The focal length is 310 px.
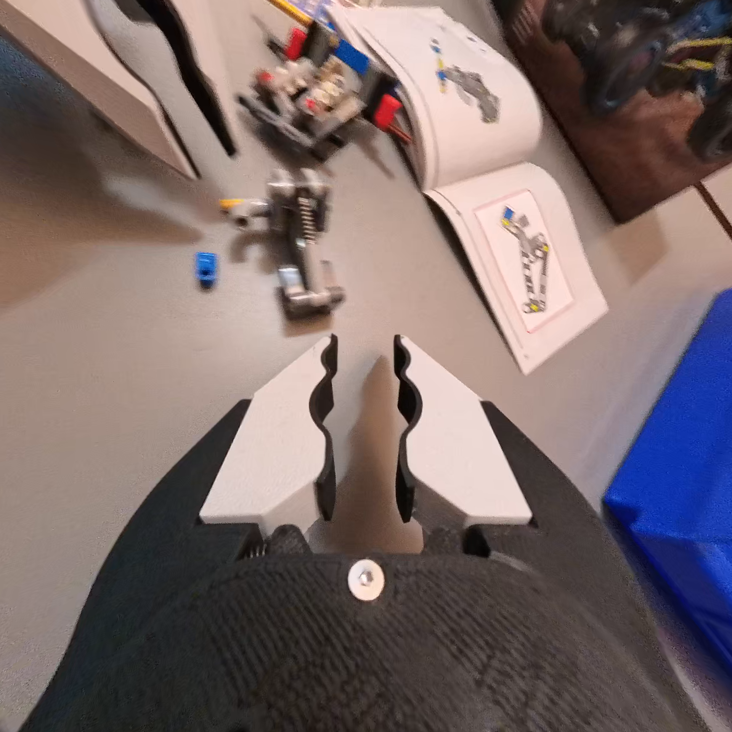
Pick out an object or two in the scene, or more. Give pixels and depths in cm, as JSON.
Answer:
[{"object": "dark box", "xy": [633, 99], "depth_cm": 21.5}, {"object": "open instruction booklet", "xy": [495, 178], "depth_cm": 21.3}, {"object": "blue box", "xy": [673, 435], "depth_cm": 19.8}]

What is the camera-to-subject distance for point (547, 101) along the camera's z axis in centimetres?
25.4

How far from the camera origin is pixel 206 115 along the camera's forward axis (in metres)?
0.119

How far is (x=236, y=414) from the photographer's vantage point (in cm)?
8.8

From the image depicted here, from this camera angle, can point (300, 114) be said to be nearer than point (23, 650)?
No

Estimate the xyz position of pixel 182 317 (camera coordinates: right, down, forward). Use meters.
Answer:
(-0.083, -0.022, 0.138)

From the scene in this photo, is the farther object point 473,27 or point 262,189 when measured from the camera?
point 473,27

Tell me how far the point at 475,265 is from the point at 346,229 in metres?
0.082

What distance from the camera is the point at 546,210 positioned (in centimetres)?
21.7

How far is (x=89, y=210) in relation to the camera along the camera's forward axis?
0.133 metres

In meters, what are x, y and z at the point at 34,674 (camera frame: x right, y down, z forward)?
(-0.111, 0.103, 0.103)

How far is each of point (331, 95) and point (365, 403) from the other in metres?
0.156

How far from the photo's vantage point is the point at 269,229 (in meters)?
0.158

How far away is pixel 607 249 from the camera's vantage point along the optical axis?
9.85 inches

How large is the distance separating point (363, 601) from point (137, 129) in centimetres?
15.1

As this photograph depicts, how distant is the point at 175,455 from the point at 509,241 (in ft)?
0.736

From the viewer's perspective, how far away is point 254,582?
4.9cm

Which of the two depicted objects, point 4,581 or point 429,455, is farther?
point 4,581
